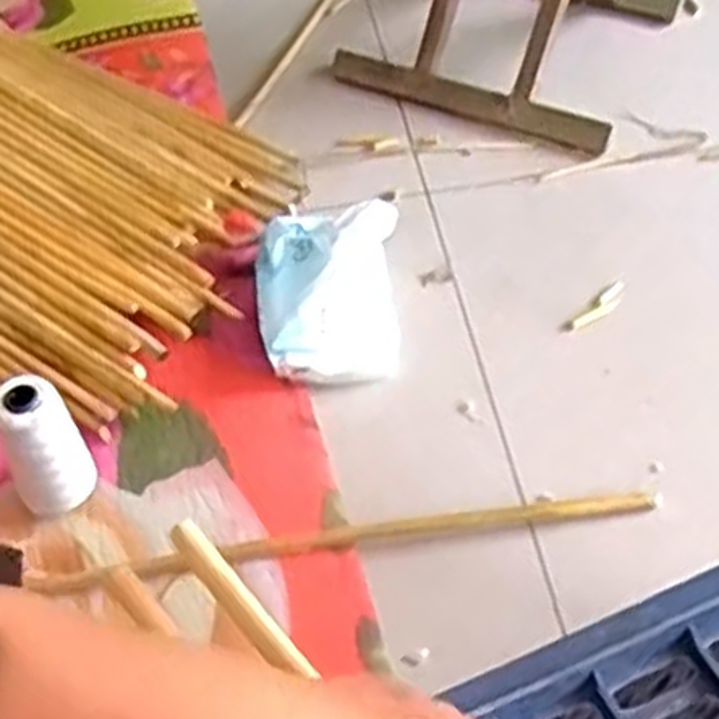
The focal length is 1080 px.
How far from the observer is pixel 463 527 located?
76.8 centimetres

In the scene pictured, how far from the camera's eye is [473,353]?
872 mm

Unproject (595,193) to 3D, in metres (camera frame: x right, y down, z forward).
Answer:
(0.208, -0.146, 0.971)

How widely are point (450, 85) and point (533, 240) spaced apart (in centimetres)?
19.6

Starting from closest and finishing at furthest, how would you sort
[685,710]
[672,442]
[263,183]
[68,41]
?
[685,710], [672,442], [263,183], [68,41]

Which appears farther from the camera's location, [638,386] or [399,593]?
[638,386]

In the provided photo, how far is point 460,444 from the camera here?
32.37 inches

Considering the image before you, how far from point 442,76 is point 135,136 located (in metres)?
0.296

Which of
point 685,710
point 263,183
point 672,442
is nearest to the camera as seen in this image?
point 685,710

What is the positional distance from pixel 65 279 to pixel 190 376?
4.97 inches

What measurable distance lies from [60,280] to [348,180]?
27.9 cm

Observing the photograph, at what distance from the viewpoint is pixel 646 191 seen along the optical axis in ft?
3.178

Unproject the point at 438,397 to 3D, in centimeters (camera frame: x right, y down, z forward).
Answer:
(6.1, 3.0, 84.5)

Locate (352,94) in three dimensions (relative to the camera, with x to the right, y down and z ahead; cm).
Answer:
(-0.7, -25.7, 106.4)

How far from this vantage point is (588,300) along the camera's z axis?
898 millimetres

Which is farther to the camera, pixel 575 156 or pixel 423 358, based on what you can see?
pixel 575 156

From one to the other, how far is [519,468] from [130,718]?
0.583m

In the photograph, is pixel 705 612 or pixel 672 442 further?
pixel 672 442

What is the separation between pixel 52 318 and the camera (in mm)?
834

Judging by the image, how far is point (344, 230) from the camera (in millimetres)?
859

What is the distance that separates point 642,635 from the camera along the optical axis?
42.7cm

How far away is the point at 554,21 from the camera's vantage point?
0.992m

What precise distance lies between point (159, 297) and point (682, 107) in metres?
0.521
